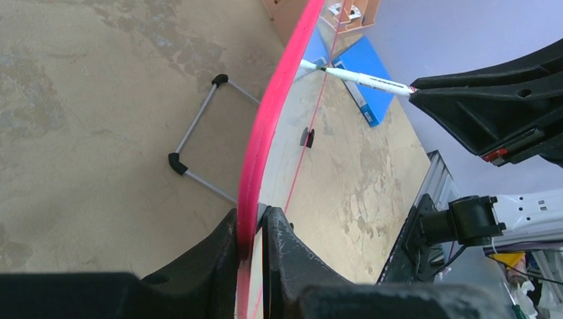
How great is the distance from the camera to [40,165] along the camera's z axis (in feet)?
0.872

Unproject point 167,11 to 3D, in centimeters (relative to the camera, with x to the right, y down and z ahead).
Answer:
(-14.3, -18.4, 41.0)

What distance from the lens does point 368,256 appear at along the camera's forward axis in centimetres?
54.7

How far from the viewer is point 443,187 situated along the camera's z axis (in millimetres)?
865

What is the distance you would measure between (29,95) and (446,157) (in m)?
0.914

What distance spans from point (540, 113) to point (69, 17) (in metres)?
0.428

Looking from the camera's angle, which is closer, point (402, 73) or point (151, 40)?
point (151, 40)

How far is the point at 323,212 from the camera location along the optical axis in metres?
0.501

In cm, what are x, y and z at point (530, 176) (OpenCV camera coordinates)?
(60.6, 4.1, 80.9)

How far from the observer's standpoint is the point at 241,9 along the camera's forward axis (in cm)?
51.5

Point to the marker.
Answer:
[363,79]

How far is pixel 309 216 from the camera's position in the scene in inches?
18.72

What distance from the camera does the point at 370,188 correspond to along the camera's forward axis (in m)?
0.619

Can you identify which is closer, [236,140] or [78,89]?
[78,89]

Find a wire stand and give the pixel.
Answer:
(196,119)

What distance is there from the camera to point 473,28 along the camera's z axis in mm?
731

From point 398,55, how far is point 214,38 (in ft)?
1.825

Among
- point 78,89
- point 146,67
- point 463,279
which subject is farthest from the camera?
point 463,279

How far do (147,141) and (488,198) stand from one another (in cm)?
57.0
